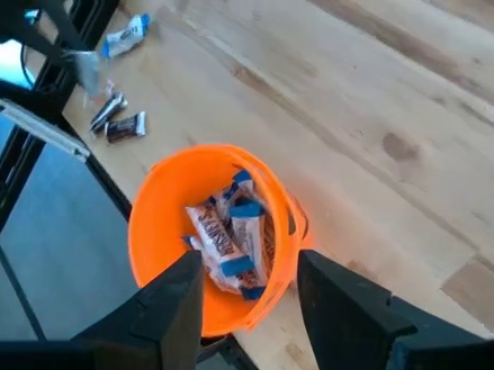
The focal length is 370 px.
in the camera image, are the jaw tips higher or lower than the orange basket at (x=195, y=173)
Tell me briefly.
In the camera image, the jaw tips appear lower than the orange basket at (x=195, y=173).
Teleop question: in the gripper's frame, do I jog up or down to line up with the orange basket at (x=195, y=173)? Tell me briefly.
Shift down.
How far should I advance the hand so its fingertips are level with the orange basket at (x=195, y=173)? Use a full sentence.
The approach depth from the fingertips to the orange basket at (x=195, y=173) is about 22.7cm.
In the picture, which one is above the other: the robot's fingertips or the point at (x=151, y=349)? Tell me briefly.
In the picture, the robot's fingertips are above the point at (x=151, y=349).
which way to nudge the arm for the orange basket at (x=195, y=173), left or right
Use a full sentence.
Relative to my fingers, the orange basket at (x=195, y=173) is on my left.
